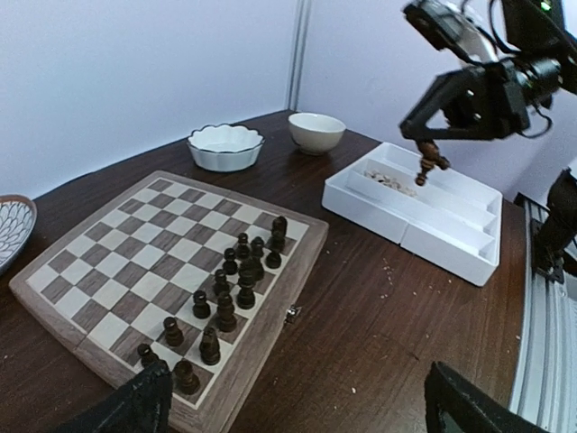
* **Own-frame vertical end effector shift toward the small brown pawn at pixel (187,381):** Down.
* **the white tray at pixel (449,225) from gripper fingertips:** 16.4 inches.
* **required lateral move for the board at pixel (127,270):** Left.
* **remaining stroke from the jaw tips to the small brown pawn at pixel (187,381):** 2.5 inches.
* **forward gap from fingertips along the gripper's axis to the board:** 6.7 inches.
* **L/R of the small brown pawn at pixel (187,381) w.r.t. gripper:** Left.
